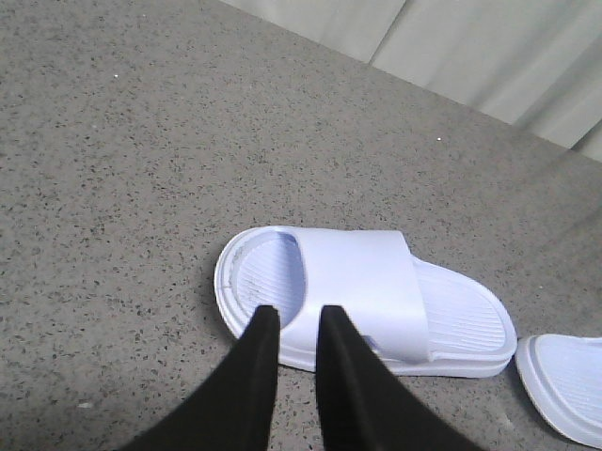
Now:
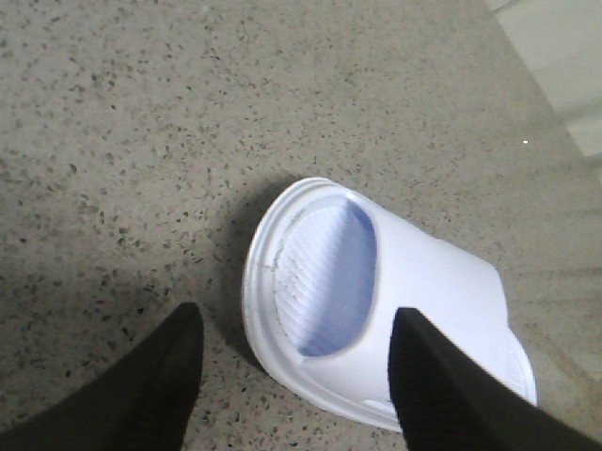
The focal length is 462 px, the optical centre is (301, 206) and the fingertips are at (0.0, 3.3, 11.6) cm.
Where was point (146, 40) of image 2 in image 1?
[114, 197]
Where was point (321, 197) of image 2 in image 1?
[252, 237]
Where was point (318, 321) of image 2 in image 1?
[287, 310]
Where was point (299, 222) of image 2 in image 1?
[244, 257]
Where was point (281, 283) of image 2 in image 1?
[244, 296]
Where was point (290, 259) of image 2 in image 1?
[247, 281]
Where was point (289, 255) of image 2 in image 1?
[245, 279]
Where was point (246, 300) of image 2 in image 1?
[222, 313]
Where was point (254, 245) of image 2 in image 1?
[215, 281]
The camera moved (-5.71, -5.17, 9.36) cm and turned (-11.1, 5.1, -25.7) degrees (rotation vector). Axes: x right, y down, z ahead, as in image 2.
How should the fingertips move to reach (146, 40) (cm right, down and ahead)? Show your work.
Match in image 1: (114, 197)
Lens distortion: small
With the camera's turn undone = (114, 197) rotated by (11.1, -5.1, 25.7) degrees = (102, 9)
Disparity in x = 102 - 146 = -44 px
Pixels from centre = 102 - 301 = -199 px
Depth = (focal length · move right - pixels from centre · move ahead) / disparity = (462 · (-5.71) - (-199) · 9.36) / (-44) = (-2638.02 - (-1862.64)) / (-44) = -775.38 / (-44) = 17.6 cm
Right of the camera = (x - centre x) · depth / focal length = (146 - 301) · 17.6 / 462 = -5.9 cm
Down from the camera = (y - centre y) · depth / focal length = (40 - 206) · 17.6 / 462 = -6.3 cm
Offset = (right, down, depth) - fingertips = (-5.9, -6.3, 17.6) - (0.0, 3.3, 11.6) = (-5.9, -9.6, 6.0) cm
Would the fingertips close on that exact spot? no
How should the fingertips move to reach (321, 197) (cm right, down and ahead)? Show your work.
Match in image 1: (252, 237)
Lens distortion: small
With the camera's turn undone = (252, 237) rotated by (11.1, -5.1, 25.7) degrees = (222, 116)
Disparity in x = 222 - 321 = -99 px
Pixels from centre = 222 - 301 = -79 px
Depth = (focal length · move right - pixels from centre · move ahead) / disparity = (462 · (-5.71) - (-79) · 9.36) / (-99) = (-2638.02 - (-739.44)) / (-99) = -1898.58 / (-99) = 19.2 cm
Right of the camera = (x - centre x) · depth / focal length = (321 - 301) · 19.2 / 462 = 0.8 cm
Down from the camera = (y - centre y) · depth / focal length = (197 - 206) · 19.2 / 462 = -0.4 cm
Offset = (right, down, depth) - fingertips = (0.8, -0.4, 19.2) - (0.0, 3.3, 11.6) = (0.8, -3.7, 7.6) cm
Would the fingertips close on that exact spot? no
